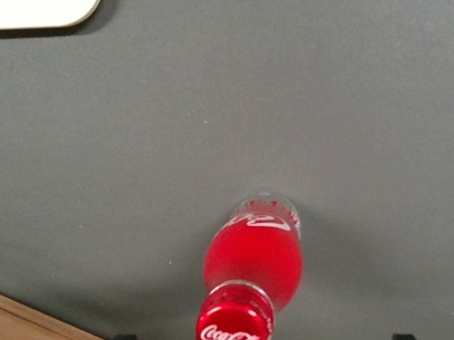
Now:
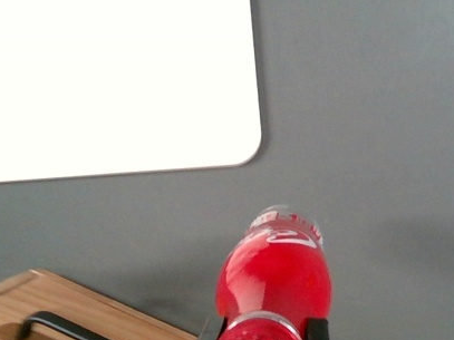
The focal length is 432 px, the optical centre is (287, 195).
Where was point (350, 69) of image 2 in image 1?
out of view
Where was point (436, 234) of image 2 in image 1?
[374, 142]
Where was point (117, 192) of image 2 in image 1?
out of view
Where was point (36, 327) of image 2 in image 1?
out of view
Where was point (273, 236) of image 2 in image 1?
moved
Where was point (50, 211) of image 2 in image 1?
out of view
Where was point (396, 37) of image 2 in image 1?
out of view
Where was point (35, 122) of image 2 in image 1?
out of view
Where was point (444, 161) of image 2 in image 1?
[386, 30]
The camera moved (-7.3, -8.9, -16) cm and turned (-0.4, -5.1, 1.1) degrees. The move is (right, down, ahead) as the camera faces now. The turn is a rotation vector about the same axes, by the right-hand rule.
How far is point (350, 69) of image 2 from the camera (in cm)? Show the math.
Same point in image 1: out of view, so can't triangulate
Estimated depth ≈ 45.9 cm
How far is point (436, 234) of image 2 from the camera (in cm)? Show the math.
Same point in image 1: (374, 142)
Lens distortion: small
Without the rotation = (374, 142) rotated by (0.4, 5.1, -1.1) degrees = (414, 136)
Disparity in y = 136 − 234 = -98 px
Pixels from centre = 136 − 195 = -59 px
Depth = (focal length × move down − pixels from centre × move ahead) / disparity = (432 × (-8.9) − (-59) × (-16)) / (-98) = (-3844.8 − 944) / (-98) = -4788.8 / (-98) = 48.9 cm
